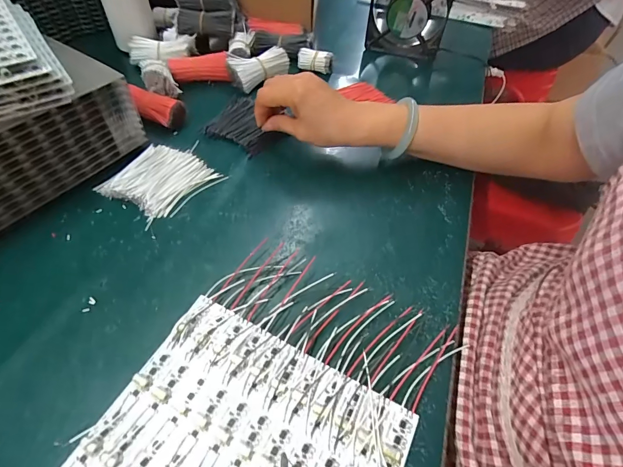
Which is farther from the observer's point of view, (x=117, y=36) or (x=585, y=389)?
(x=117, y=36)

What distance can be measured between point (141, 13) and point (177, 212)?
1.179 feet

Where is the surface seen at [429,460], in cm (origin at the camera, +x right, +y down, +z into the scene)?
(8.1, 15.7, 25.1)

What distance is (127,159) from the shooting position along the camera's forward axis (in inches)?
16.46

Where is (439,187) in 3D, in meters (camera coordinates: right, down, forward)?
(0.147, -0.053, 0.413)

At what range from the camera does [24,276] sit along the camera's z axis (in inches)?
12.52

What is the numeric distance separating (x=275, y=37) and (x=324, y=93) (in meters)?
0.252

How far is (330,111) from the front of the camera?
38.0cm

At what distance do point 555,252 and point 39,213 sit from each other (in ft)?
1.851

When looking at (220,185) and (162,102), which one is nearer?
(220,185)

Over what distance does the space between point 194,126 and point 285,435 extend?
1.221ft

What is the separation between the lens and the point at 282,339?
0.294 metres

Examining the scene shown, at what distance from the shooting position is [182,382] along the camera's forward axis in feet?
0.888

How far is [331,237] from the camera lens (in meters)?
0.363

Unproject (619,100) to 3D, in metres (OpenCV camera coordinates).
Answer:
(0.232, -0.101, 0.271)

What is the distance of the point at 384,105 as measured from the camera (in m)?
0.394

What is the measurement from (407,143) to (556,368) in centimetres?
24.9

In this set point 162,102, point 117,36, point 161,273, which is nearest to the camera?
point 161,273

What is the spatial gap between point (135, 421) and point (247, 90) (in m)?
0.426

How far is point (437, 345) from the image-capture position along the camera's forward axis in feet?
0.982

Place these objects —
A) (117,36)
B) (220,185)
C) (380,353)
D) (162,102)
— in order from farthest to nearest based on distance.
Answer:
(117,36)
(162,102)
(220,185)
(380,353)

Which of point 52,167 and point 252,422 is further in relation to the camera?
point 52,167

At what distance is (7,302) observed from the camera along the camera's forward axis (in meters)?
0.302
